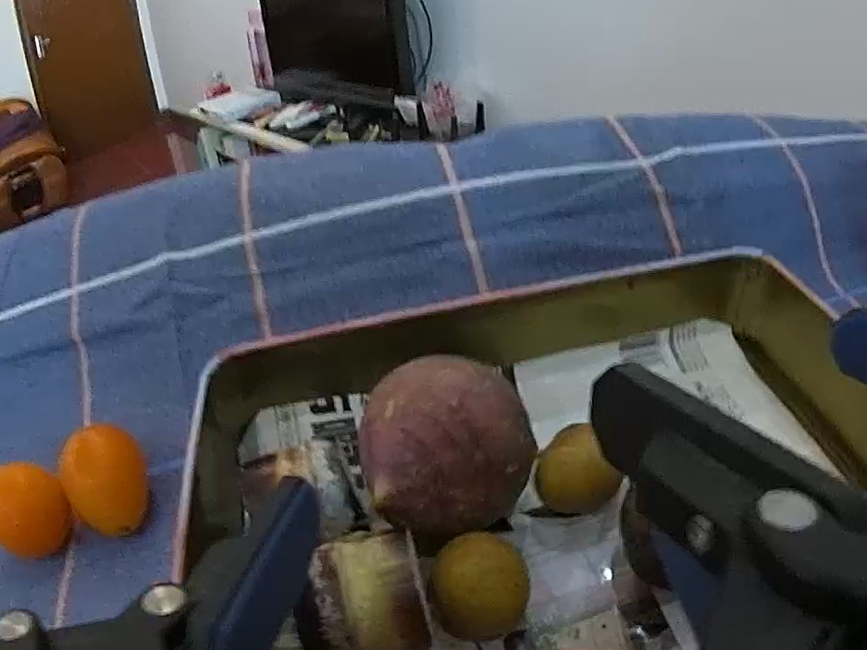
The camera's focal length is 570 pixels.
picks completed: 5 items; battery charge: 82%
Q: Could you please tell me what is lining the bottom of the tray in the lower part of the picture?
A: The bottom of the tray is lined with printed newspaper.
Q: how far is the short cut stub at pixel column 365, row 598 from the large dull purple-red round fruit at pixel column 446, row 450 in real life
Use a full sentence.
A: A string stretched from the large dull purple-red round fruit at pixel column 446, row 450 to the short cut stub at pixel column 365, row 598 would measure 4.0 centimeters.
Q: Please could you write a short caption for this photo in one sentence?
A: A gripper reaches over a metal tray of round produce resting on a checked cloth.
Q: Let me know the depth of the blue checked cloth at pixel column 361, row 261. Use a full sentence.
A: The range from the camera to the blue checked cloth at pixel column 361, row 261 is 22.5 centimeters.
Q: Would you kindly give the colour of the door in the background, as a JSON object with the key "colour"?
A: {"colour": "brown"}
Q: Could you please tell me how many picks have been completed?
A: 5 items
